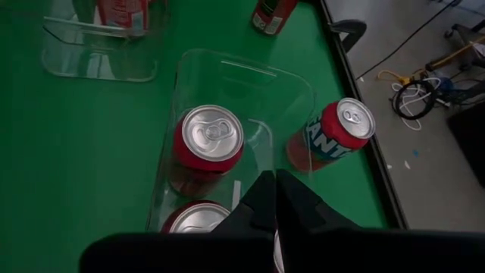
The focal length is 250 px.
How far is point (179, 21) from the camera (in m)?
0.43
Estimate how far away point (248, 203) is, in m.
0.07
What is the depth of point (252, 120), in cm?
39.2
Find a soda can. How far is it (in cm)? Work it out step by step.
Location: (271, 12)
Endpoints: (251, 17), (288, 17)
Size in pixels = 288 - 251 = 37 px
Real size: about 6.9 cm
Depth = focal length * real size / size in pixels = 250 * 6.9 / 37 = 46.6 cm
